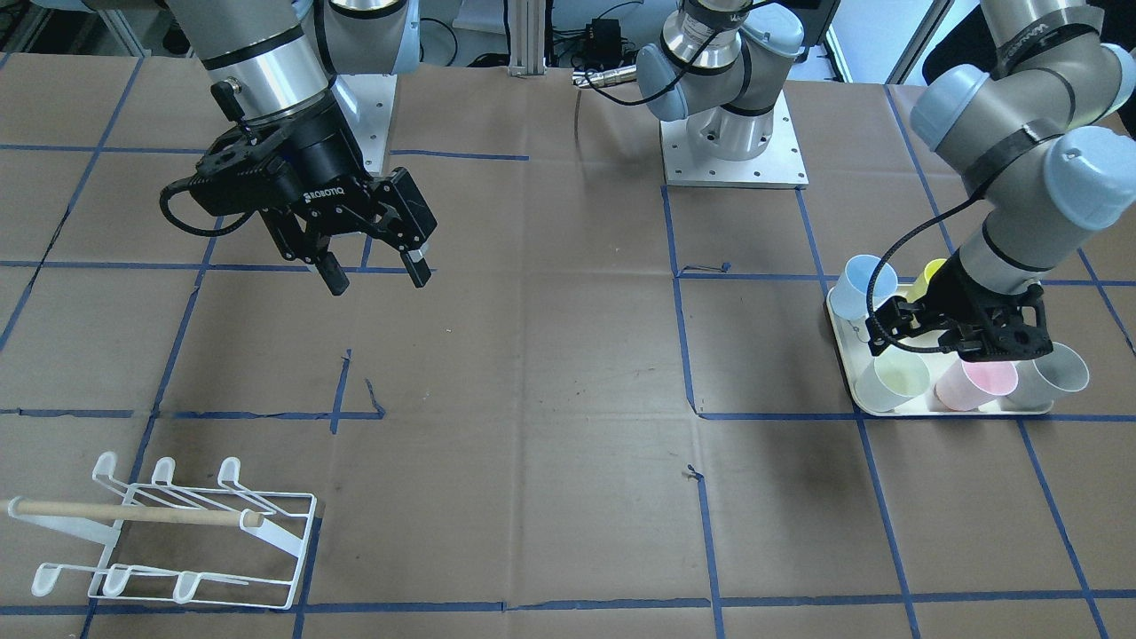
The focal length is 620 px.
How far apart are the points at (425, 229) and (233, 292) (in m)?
0.56
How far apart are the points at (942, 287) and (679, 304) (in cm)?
37.8
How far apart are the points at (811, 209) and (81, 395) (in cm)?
113.9
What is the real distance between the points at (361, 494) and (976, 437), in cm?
84.6
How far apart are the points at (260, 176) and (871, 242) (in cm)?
94.7
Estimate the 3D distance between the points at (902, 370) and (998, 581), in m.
0.28
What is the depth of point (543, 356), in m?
0.90
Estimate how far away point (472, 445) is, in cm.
83.1
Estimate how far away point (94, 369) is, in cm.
86.1
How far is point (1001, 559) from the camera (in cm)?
78.8
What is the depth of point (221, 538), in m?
0.76
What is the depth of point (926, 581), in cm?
77.1
